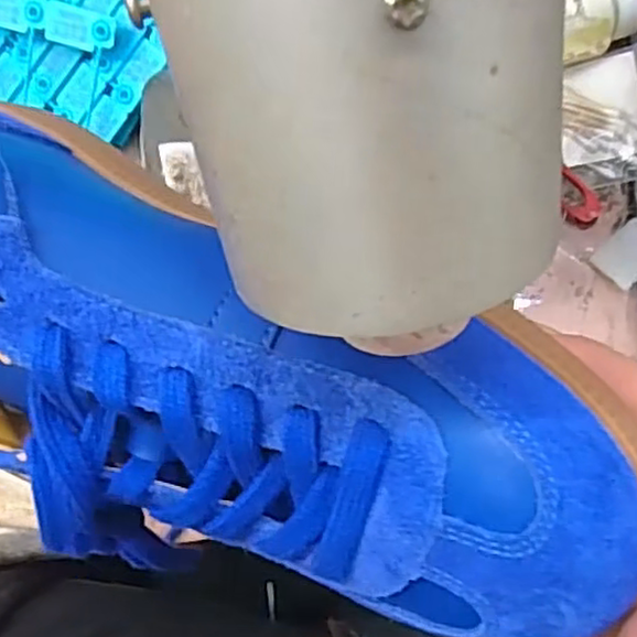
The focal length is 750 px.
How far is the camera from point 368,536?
0.508ft

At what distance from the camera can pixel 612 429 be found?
151 mm

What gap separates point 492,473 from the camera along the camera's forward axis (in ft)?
0.479

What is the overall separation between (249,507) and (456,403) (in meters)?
0.050

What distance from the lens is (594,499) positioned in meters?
0.140

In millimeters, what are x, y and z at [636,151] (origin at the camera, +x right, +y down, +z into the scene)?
(195, -98, 455)

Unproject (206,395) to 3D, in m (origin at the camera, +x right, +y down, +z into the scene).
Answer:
(-0.022, 0.017, 0.153)

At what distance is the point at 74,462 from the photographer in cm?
16.0

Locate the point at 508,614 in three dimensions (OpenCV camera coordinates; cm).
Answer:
(4.1, 6.4, 15.1)

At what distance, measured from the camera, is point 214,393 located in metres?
0.154

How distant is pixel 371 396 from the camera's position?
0.152m

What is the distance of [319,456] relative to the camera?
0.152m

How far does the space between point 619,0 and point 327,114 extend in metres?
0.428

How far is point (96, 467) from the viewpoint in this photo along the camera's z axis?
6.40 inches
